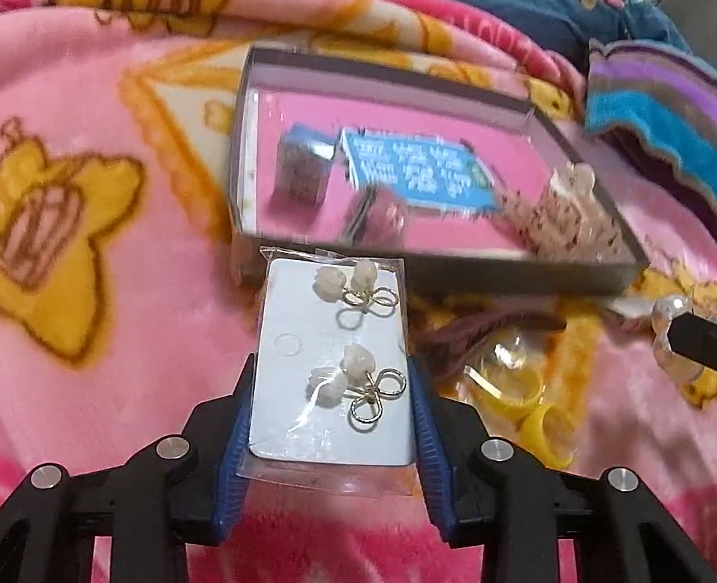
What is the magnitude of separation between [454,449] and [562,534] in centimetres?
3.0

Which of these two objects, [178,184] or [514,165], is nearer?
[178,184]

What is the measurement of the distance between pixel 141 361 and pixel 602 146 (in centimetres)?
54.8

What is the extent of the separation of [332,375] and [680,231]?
496 mm

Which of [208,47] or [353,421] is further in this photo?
[208,47]

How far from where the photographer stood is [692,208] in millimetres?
411

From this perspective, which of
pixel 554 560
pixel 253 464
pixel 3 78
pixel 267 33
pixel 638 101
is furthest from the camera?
pixel 267 33

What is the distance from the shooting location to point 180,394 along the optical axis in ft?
0.564

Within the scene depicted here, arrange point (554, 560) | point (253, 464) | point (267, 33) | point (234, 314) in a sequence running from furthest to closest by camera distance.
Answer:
point (267, 33) > point (234, 314) > point (253, 464) > point (554, 560)

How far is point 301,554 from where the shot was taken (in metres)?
0.143

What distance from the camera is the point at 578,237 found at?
0.914 feet

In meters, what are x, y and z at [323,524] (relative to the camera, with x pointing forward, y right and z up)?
(0.154, -0.013, -0.093)

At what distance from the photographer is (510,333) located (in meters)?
0.232

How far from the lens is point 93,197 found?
0.225 metres

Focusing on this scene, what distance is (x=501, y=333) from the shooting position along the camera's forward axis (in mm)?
230

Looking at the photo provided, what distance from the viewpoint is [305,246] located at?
20.1 centimetres

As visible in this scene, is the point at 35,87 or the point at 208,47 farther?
the point at 208,47

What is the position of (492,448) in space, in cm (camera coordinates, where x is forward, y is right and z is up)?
(8.1, 2.8, -3.2)

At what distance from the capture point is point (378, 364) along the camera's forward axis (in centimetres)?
11.6

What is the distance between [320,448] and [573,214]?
11.19 inches

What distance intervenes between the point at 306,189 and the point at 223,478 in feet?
0.693

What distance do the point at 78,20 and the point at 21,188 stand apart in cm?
21.5

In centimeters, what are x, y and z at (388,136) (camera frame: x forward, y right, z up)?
(34.4, 2.6, 12.8)
